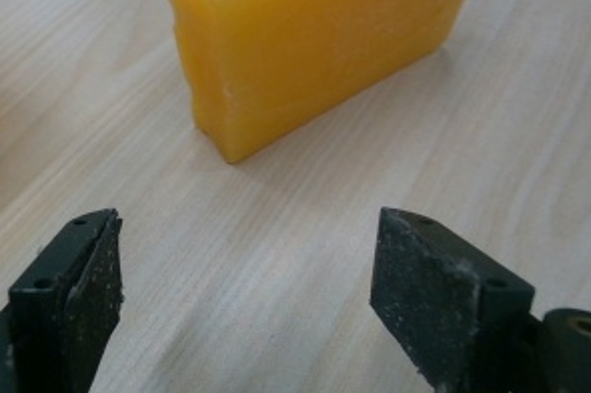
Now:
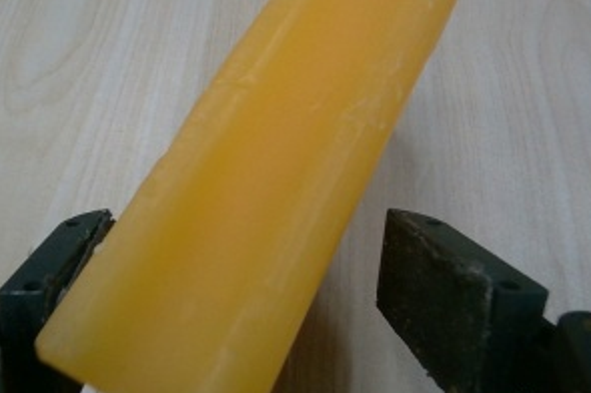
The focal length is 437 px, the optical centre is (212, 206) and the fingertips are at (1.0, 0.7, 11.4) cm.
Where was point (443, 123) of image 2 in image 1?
[490, 56]
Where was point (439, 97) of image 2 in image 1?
[498, 40]
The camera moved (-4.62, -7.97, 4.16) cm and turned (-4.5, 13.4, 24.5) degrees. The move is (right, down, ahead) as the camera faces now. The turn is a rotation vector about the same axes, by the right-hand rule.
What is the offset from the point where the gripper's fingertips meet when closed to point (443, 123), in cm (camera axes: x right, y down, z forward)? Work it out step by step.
In image 1: (490, 56)
Lens distortion: small
With the camera's turn undone = (490, 56) rotated by (4.5, -13.4, -24.5) degrees = (288, -43)
Shift in y = -43 - 123 = -166 px
Pixels from centre = -43 - 206 = -249 px
Depth = (focal length * move down - pixels from centre * move ahead) / shift = (437 * (-7.97) - (-249) * 4.16) / (-166) = (-3482.89 - (-1035.84)) / (-166) = -2447.05 / (-166) = 14.7 cm
Right of the camera = (x - centre x) * depth / focal length = (443 - 212) * 14.7 / 437 = 7.8 cm
Down from the camera = (y - centre y) * depth / focal length = (123 - 206) * 14.7 / 437 = -2.8 cm
Offset = (right, down, depth) - fingertips = (7.8, -2.8, 14.7) - (1.0, 0.7, 11.4) = (6.8, -3.5, 3.3) cm
Between the fingers? no
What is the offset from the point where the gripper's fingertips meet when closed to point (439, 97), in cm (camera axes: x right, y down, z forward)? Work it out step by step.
In image 1: (498, 40)
Lens distortion: small
With the camera's turn undone = (498, 40) rotated by (4.5, -13.4, -24.5) degrees = (288, -60)
Shift in y = -60 - 97 = -157 px
Pixels from centre = -60 - 206 = -266 px
Depth = (focal length * move down - pixels from centre * move ahead) / shift = (437 * (-7.97) - (-266) * 4.16) / (-157) = (-3482.89 - (-1106.56)) / (-157) = -2376.33 / (-157) = 15.1 cm
Right of the camera = (x - centre x) * depth / focal length = (439 - 212) * 15.1 / 437 = 7.8 cm
Down from the camera = (y - centre y) * depth / focal length = (97 - 206) * 15.1 / 437 = -3.8 cm
Offset = (right, down, depth) - fingertips = (7.8, -3.8, 15.1) - (1.0, 0.7, 11.4) = (6.8, -4.5, 3.7) cm
Between the fingers? no
